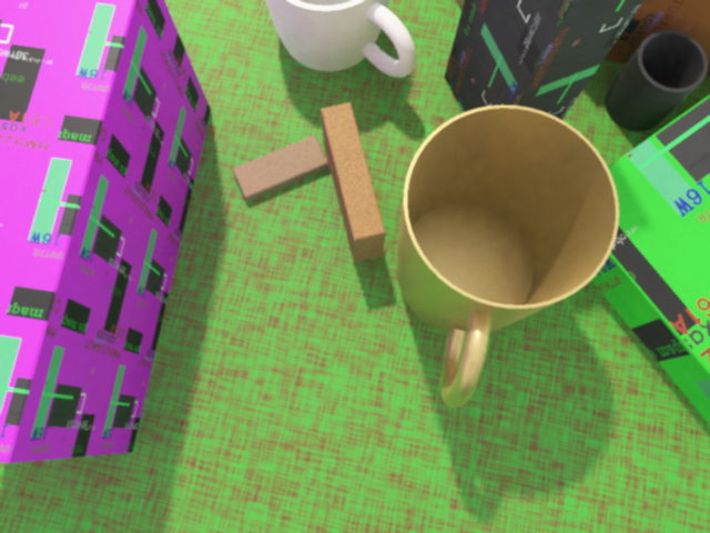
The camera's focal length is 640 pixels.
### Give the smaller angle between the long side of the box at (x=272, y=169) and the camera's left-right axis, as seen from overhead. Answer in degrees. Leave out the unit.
25

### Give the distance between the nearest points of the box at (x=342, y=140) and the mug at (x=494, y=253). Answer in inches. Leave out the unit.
0.3

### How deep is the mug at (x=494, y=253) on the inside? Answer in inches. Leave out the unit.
4.3

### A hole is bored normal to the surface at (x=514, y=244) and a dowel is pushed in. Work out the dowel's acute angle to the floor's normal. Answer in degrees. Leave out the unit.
0

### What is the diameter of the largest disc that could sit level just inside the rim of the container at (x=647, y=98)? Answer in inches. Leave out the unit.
1.4

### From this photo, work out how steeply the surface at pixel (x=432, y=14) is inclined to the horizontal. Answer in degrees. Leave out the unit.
0

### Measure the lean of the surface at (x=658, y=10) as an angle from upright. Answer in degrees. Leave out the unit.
0

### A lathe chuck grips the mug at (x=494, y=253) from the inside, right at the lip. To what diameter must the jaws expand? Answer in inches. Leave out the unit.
3.5

